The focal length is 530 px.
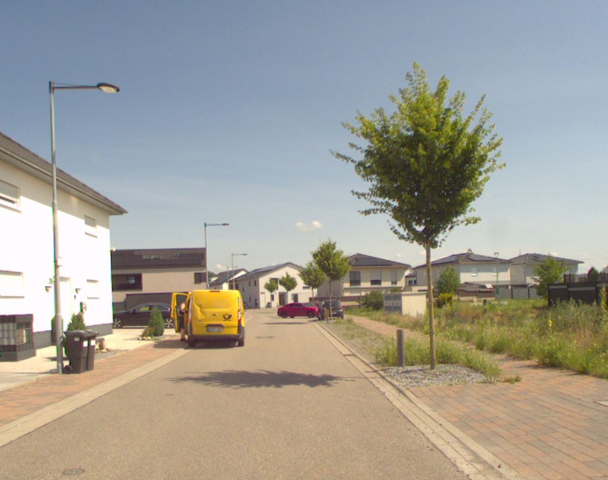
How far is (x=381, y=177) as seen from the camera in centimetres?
1084

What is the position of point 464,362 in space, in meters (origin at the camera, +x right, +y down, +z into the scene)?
(3.45, 2.65, 11.44)

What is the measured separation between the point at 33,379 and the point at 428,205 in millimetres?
8650

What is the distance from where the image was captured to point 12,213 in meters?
16.1

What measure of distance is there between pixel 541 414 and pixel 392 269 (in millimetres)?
71556

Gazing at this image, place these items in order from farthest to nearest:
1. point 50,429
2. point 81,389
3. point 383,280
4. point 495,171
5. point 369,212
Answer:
point 383,280
point 369,212
point 495,171
point 81,389
point 50,429

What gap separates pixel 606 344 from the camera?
427 inches

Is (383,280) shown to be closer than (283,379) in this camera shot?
No

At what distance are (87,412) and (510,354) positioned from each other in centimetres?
982

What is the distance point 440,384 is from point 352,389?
5.05 ft

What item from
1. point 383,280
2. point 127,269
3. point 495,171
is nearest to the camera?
point 495,171

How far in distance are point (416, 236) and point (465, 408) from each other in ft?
13.2

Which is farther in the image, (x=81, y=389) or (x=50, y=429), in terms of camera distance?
(x=81, y=389)

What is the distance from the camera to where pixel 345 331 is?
25714mm

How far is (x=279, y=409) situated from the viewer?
748 cm

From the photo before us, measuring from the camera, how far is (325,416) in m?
6.98

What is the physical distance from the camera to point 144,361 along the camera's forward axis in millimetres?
13714

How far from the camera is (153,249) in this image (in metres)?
75.0

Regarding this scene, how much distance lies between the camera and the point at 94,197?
21677 mm

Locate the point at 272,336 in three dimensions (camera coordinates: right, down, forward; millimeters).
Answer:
(-1460, 4276, 23402)

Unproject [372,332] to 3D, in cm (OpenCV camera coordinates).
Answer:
(300, 410, 2362)

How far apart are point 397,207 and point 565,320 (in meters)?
7.73

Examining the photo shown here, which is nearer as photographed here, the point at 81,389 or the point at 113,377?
the point at 81,389
